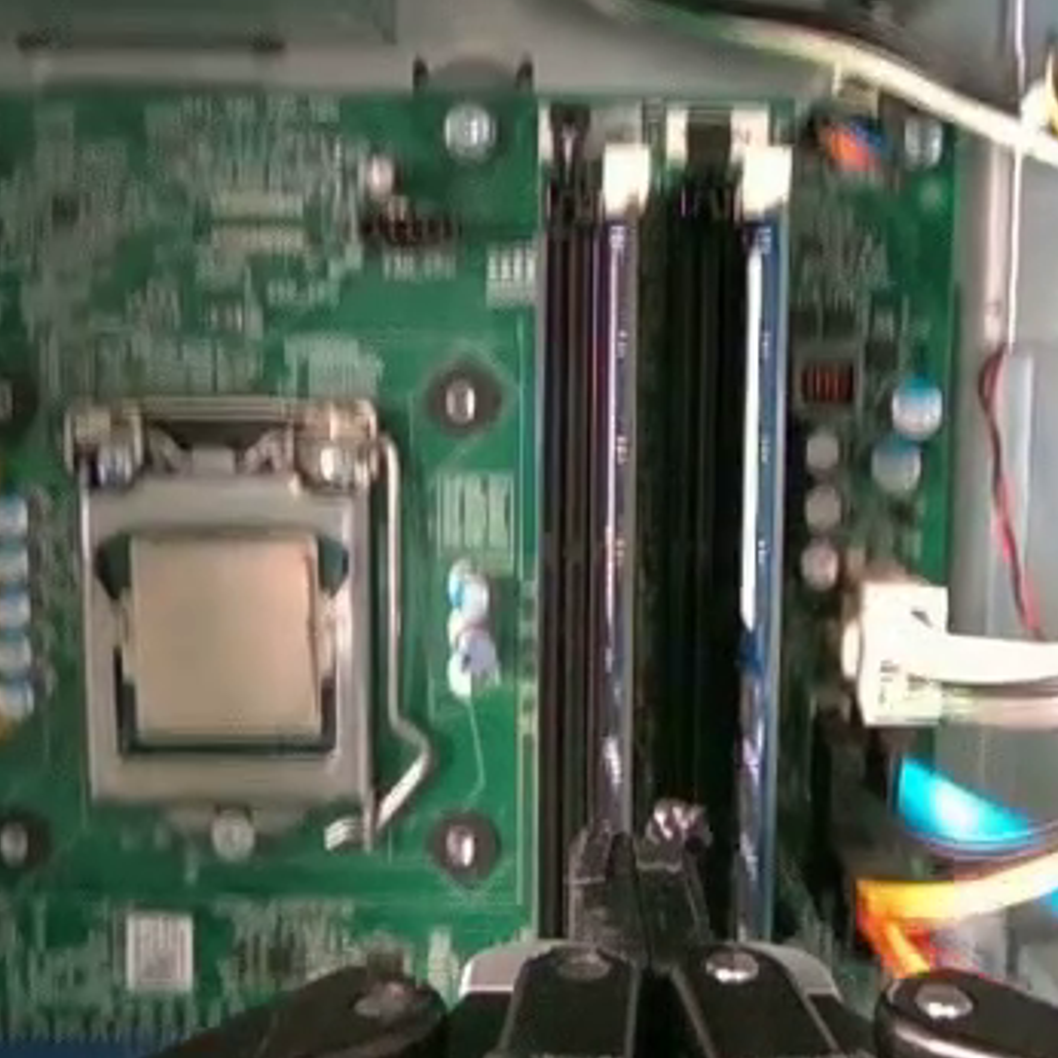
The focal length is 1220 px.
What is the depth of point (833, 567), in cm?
19.1
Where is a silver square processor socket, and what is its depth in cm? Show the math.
Position in the image: (227, 665)
Opposite edges: (226, 533), (226, 741)
Size in the image = 741 - 533 = 208 px
True size: about 3.4 cm
Distance = focal length * true size / size in the image = 1220 * 3.4 / 208 = 19.9 cm
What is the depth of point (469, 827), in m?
0.204
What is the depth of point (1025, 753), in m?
0.217
